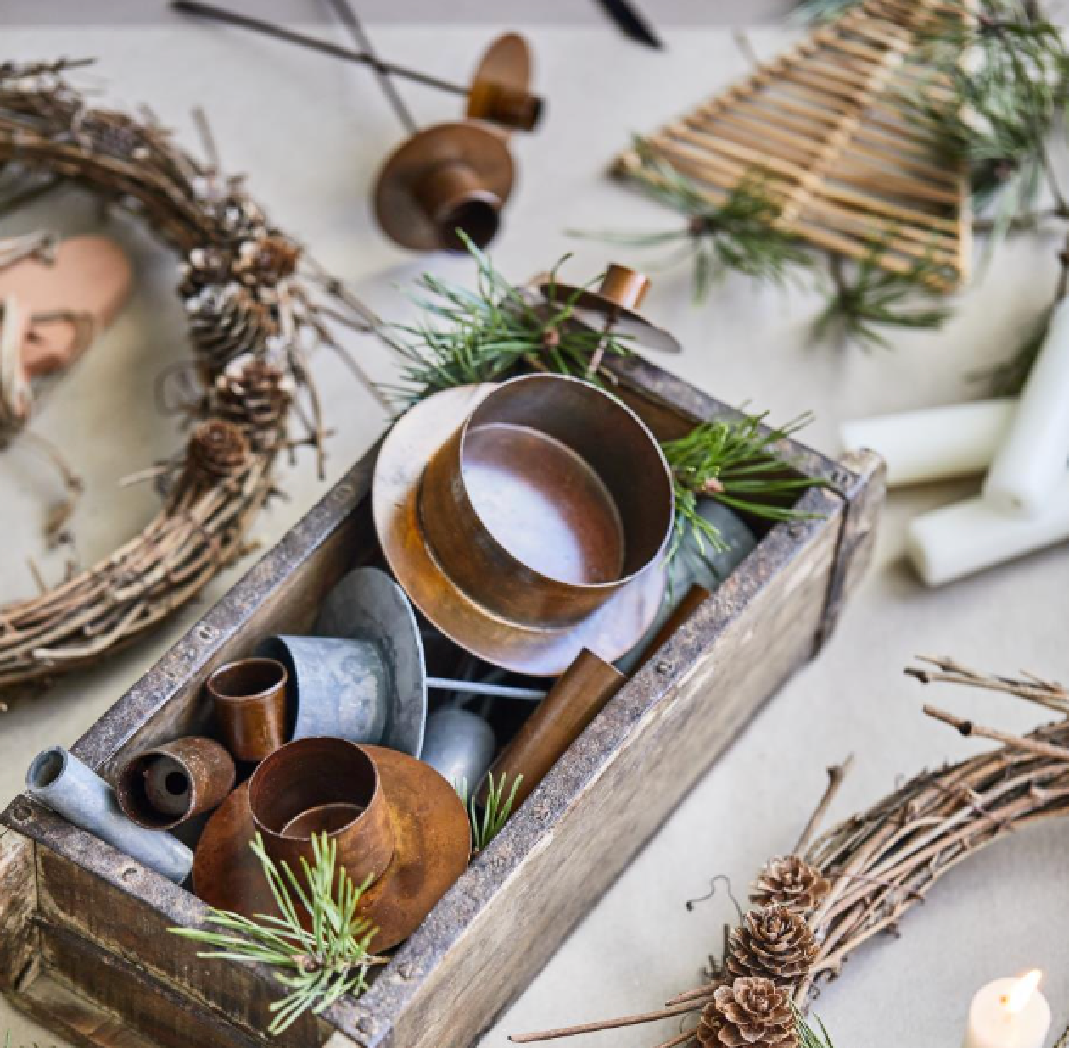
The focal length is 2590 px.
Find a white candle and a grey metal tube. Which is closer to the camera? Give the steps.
White candle: at (934, 440), depth ~ 91.7 cm
Grey metal tube: at (102, 813), depth ~ 70.6 cm
Comparison: 70.6 < 91.7
Closer to the camera: grey metal tube
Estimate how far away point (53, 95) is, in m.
0.94
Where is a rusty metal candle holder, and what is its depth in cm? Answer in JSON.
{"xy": [526, 521], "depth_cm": 79.9}
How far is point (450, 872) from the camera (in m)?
0.72
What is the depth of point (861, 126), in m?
1.05
